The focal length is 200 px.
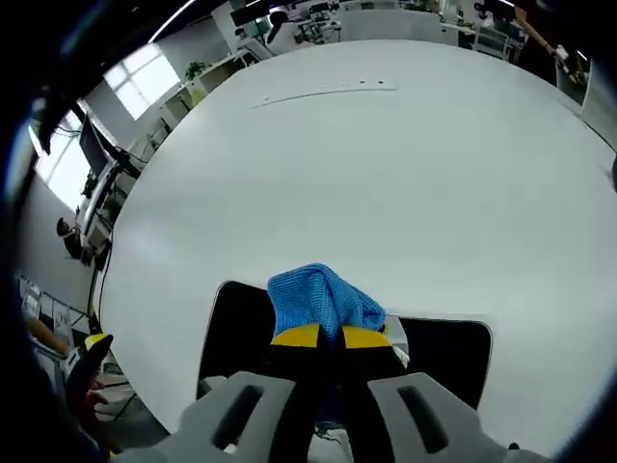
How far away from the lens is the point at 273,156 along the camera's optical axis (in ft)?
0.782

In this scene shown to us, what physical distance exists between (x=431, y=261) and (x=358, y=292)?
6.6 centimetres

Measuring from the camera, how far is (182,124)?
0.507 m

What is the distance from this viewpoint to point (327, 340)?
97 mm

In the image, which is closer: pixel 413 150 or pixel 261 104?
pixel 413 150

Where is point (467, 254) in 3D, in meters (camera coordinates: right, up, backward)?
(0.117, -0.015, -0.129)

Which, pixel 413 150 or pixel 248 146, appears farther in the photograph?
pixel 248 146

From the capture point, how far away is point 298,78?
376 mm

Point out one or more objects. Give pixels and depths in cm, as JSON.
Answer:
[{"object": "cleaning cloth", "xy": [319, 295], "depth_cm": 11.5}]

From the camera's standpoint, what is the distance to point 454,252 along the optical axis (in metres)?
0.133

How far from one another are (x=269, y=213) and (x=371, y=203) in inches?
3.88

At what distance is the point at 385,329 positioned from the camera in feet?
0.383

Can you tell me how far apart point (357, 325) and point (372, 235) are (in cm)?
7.6

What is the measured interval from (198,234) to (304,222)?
0.138m

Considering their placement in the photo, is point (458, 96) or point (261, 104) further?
point (261, 104)

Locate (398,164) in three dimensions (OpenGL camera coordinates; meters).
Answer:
(0.080, 0.071, -0.183)

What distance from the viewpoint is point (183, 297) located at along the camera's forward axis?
18.0 centimetres

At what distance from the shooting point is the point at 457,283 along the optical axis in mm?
122
